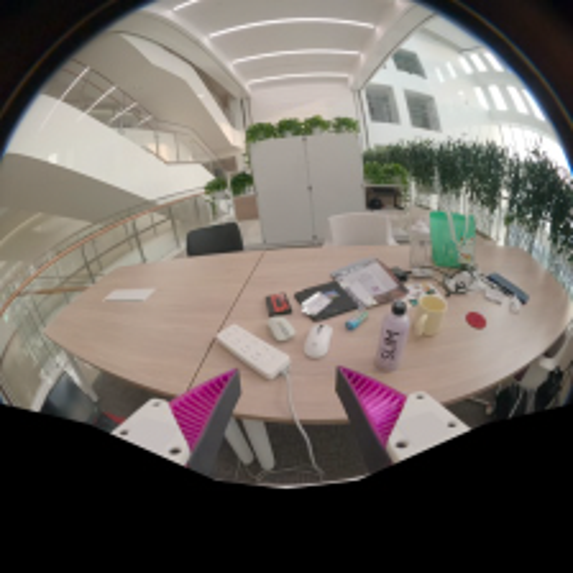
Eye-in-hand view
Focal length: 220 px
Is the spot at column 175, row 295 more in the foreground than the pale wooden desk @ column 154, row 321? If something is missing from the image, reply "n/a".
Answer: No
Is the distance from the camera to the spot at column 397, row 405 smaller than the distance from the camera to the spot at column 216, row 147?
Answer: Yes
What distance separates the spot at column 172, row 264 from the spot at column 254, row 354, in centimeters? Roughly is fine.
Answer: The actual distance between the spot at column 172, row 264 and the spot at column 254, row 354 is close to 111 cm.
